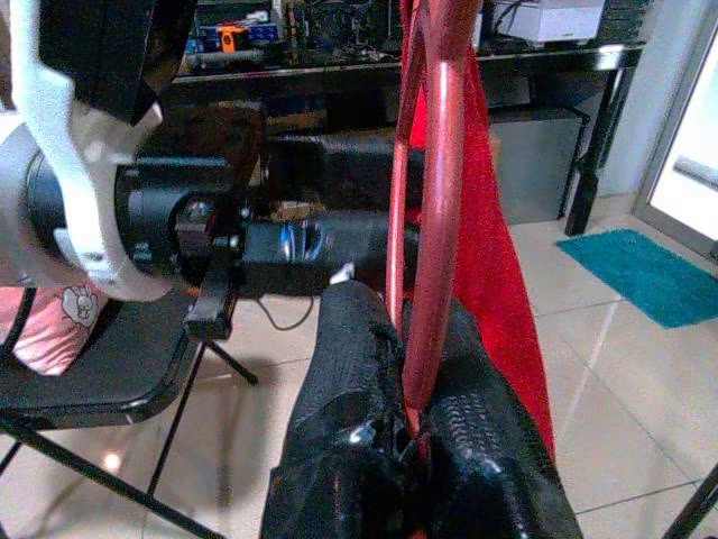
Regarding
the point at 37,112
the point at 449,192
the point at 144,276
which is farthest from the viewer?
the point at 144,276

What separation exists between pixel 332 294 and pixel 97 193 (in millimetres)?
88

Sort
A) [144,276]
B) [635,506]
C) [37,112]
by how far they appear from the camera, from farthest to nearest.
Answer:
[635,506], [144,276], [37,112]

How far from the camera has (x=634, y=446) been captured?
0.951 metres

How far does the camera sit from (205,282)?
0.141 metres

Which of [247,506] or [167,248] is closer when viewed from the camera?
[167,248]

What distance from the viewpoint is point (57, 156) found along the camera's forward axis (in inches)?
4.82

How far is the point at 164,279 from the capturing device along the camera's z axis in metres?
0.155

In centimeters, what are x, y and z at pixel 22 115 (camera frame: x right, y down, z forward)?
(-8.7, -3.9, 11.5)

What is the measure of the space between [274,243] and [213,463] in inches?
37.62

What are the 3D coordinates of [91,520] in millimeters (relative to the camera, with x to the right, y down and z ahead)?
(-533, 504, 891)

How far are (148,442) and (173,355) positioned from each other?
342 millimetres

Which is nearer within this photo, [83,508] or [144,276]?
[144,276]

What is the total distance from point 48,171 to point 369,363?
5.07 inches

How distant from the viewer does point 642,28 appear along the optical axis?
1257 mm

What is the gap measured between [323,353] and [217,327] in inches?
3.08

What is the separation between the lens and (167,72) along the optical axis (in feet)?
0.437

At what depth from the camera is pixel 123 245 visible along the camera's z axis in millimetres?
142

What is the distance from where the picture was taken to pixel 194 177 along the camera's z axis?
13.6cm

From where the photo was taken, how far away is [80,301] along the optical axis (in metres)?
0.776

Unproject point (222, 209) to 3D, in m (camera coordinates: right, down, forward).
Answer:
(-0.042, -0.017, 0.138)

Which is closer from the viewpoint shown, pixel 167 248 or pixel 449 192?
pixel 449 192

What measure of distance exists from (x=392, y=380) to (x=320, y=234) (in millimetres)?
82
